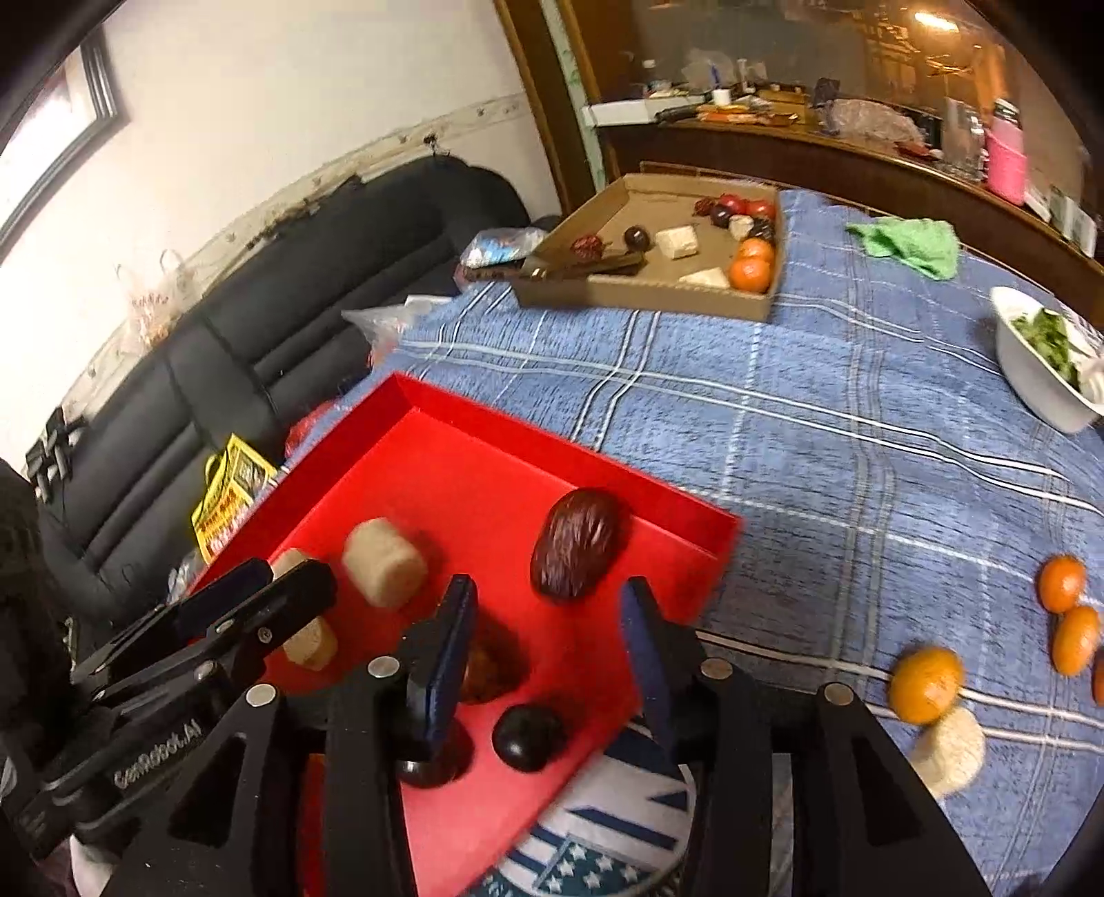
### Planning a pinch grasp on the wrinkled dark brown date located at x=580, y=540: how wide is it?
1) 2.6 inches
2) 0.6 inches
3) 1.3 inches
3) 1.3 inches

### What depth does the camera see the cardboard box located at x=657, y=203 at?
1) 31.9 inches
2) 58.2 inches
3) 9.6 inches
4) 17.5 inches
4) 17.5 inches

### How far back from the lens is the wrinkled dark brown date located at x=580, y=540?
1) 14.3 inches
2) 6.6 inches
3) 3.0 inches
2) 6.6 inches

